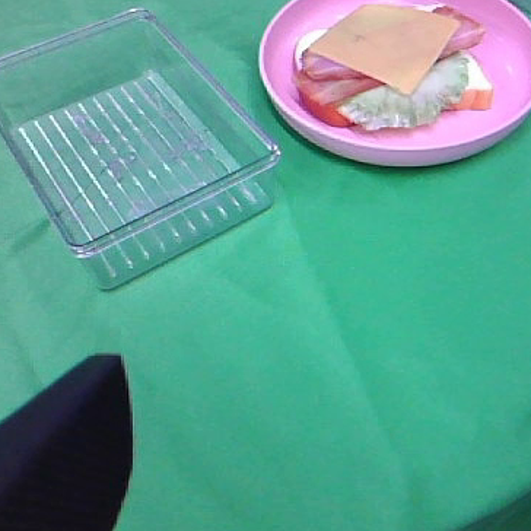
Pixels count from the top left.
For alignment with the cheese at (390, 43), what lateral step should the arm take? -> 4.3 cm right
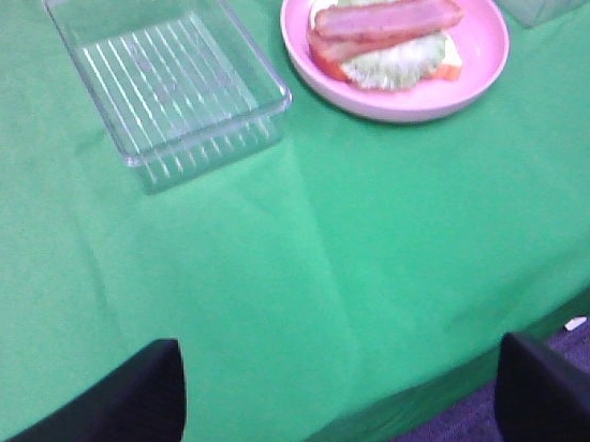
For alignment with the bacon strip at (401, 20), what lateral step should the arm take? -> 6.3 cm right
